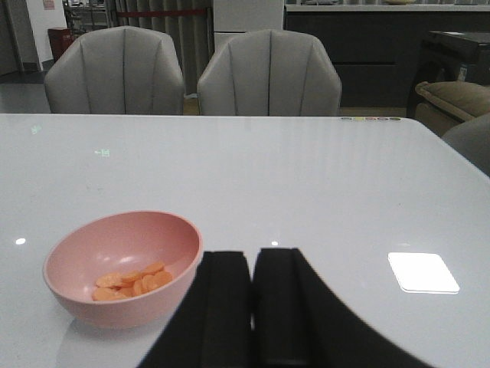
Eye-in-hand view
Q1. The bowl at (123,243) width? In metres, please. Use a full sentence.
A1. From the image, the width of the bowl at (123,243) is estimated at 0.126 meters.

